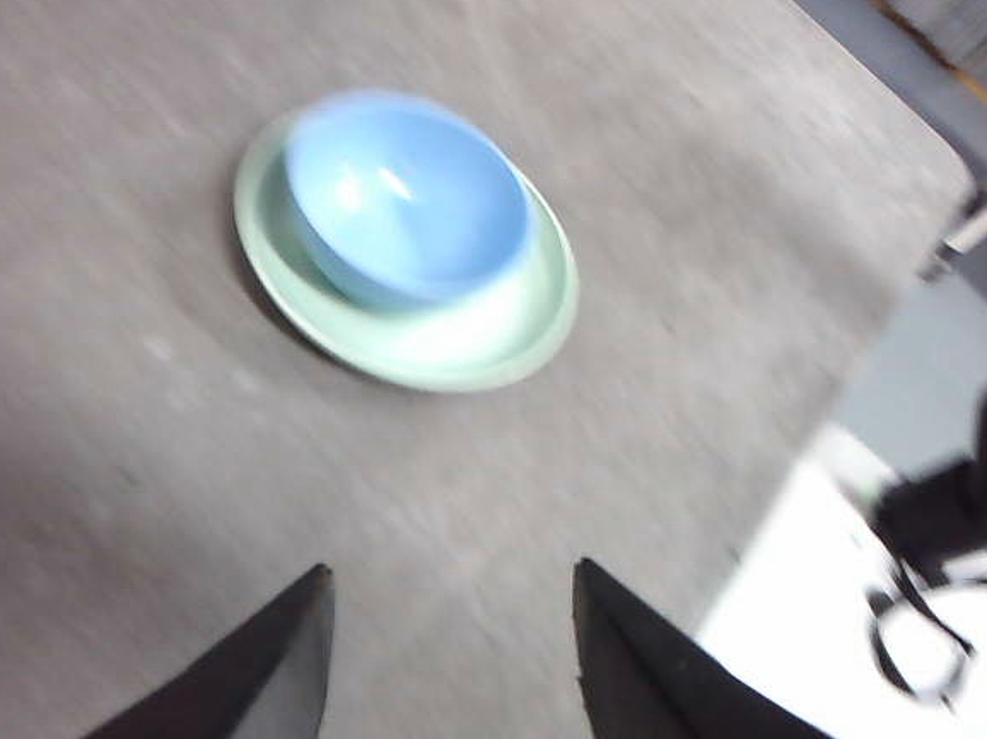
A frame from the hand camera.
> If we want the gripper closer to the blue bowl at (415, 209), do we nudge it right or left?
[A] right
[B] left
B
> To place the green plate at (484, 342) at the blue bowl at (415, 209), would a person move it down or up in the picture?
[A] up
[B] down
A
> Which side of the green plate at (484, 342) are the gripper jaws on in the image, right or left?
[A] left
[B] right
A
